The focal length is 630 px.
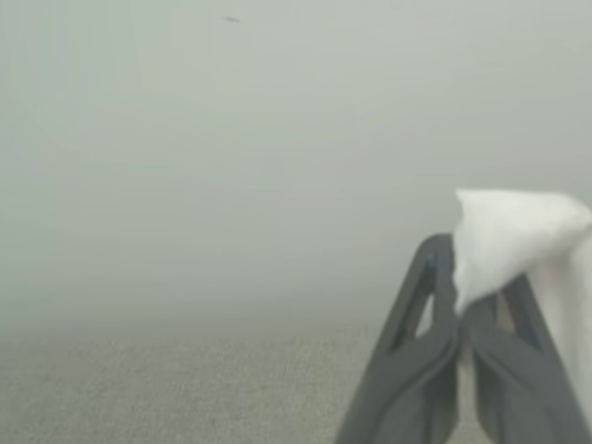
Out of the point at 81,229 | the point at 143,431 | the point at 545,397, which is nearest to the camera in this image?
the point at 545,397

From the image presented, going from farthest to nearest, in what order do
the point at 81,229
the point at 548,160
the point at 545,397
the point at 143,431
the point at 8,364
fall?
the point at 81,229 → the point at 548,160 → the point at 8,364 → the point at 143,431 → the point at 545,397

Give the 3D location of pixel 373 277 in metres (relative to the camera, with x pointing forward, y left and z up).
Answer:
(0.594, -0.070, -0.051)

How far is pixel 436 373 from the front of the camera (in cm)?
7.6

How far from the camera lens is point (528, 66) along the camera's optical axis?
0.483m

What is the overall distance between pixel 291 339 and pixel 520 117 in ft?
0.842

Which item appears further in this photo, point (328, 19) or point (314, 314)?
point (314, 314)

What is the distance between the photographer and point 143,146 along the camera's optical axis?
556 mm

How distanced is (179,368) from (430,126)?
260mm

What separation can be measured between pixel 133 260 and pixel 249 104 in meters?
0.180

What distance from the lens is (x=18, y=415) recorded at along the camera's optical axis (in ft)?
1.311

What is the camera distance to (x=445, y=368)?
0.252 feet

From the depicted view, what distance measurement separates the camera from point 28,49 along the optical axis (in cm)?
52.9

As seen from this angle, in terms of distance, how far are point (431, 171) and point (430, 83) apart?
79 millimetres

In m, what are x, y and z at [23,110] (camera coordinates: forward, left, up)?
(0.554, 0.198, 0.086)

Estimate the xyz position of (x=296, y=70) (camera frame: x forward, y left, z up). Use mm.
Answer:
(508, -1, 118)

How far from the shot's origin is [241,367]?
41.2 cm

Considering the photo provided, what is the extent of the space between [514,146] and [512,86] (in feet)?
0.174

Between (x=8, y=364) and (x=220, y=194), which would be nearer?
(x=8, y=364)

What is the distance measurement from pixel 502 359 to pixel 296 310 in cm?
54.8

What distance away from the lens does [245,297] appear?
61.8 cm

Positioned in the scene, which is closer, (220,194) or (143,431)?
(143,431)

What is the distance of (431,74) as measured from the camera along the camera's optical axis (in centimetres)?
49.6
